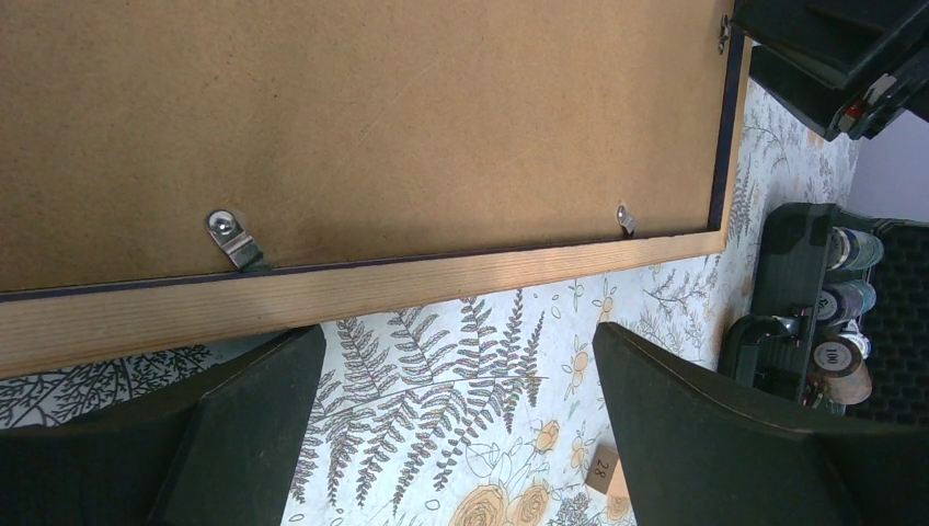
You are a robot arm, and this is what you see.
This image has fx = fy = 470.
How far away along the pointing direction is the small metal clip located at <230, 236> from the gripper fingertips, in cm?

0.5 cm

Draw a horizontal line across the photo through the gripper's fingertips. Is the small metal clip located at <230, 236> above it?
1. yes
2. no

1

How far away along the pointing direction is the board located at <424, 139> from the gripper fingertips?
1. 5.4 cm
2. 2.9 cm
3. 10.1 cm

1

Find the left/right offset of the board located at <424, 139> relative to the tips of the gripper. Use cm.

1.2 cm to the left

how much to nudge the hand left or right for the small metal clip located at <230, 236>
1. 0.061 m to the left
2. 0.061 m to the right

1

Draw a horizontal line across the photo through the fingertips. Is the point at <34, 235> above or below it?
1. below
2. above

2

